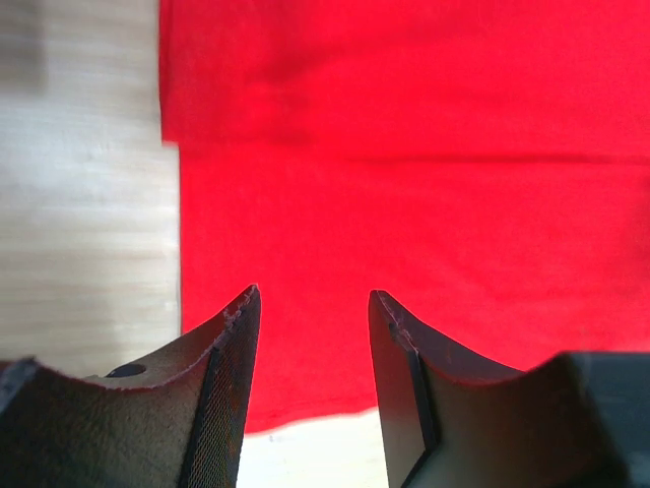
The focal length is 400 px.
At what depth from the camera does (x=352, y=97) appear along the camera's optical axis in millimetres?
206

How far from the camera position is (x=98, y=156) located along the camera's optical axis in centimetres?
18.9

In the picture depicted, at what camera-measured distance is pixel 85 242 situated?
209 millimetres

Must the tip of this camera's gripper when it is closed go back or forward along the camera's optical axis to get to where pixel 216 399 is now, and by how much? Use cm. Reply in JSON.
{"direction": "back", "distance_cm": 6.7}

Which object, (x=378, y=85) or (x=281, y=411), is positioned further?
(x=281, y=411)

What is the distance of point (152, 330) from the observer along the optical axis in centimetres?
24.8

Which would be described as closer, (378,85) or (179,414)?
(179,414)

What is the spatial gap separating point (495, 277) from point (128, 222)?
25.3 cm

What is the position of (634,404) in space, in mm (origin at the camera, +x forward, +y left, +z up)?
(32, -25, -13)

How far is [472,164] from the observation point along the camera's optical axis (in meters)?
0.246

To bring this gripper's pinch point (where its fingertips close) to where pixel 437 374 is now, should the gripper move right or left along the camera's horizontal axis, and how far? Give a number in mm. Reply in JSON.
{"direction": "right", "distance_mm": 22}

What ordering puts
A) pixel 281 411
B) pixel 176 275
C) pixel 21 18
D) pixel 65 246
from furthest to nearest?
pixel 281 411, pixel 176 275, pixel 65 246, pixel 21 18

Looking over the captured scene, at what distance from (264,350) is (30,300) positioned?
5.57 inches

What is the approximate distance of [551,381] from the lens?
0.039 meters

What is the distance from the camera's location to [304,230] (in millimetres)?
240

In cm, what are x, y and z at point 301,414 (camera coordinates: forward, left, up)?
(32.5, 2.0, -13.7)

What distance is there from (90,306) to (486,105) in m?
0.255

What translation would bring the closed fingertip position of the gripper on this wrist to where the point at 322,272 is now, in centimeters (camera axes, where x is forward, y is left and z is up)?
(11.0, -0.1, 0.1)

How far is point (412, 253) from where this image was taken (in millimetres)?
270

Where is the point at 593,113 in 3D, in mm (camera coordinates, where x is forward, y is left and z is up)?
(248, -169, 84)

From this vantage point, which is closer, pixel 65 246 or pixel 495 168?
pixel 65 246

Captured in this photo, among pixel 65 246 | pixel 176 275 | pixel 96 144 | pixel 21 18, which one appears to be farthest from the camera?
pixel 176 275

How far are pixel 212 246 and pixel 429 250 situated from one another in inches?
5.59

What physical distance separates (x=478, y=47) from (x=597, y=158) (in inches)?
5.07

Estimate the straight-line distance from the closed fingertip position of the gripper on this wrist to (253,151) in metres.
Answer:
0.095

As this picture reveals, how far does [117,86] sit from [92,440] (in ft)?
0.579

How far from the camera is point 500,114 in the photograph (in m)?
0.232
